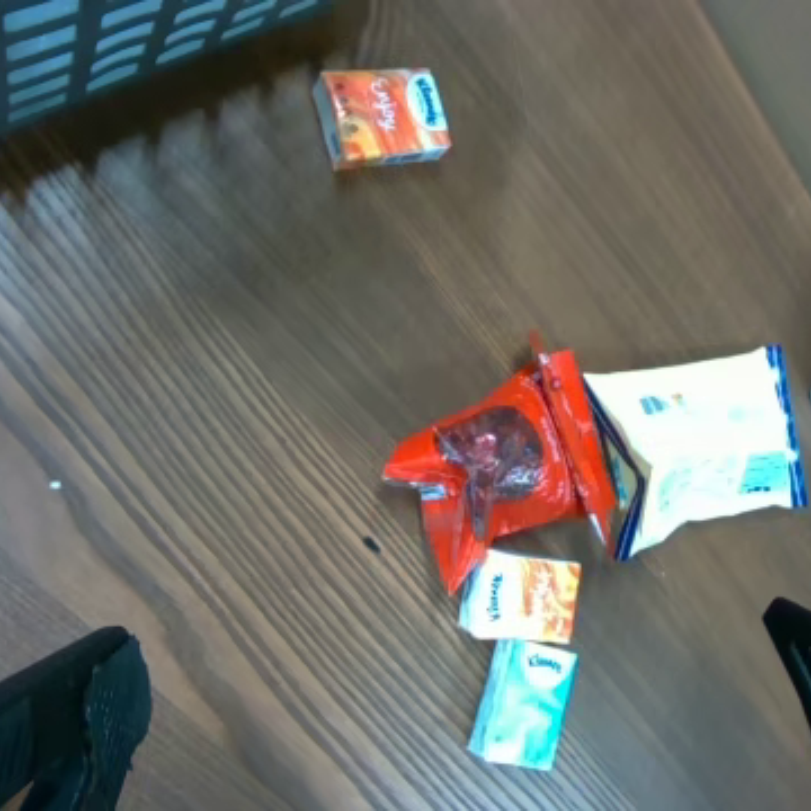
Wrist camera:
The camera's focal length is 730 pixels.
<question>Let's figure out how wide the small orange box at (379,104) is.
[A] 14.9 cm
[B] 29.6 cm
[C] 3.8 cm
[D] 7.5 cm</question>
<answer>D</answer>
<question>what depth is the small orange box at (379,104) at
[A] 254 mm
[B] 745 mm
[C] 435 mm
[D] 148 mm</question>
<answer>C</answer>
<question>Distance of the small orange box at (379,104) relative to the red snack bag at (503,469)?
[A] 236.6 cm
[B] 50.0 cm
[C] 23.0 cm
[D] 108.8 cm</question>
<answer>C</answer>
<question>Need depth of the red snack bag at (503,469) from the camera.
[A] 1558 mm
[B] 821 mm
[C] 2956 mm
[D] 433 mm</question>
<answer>D</answer>
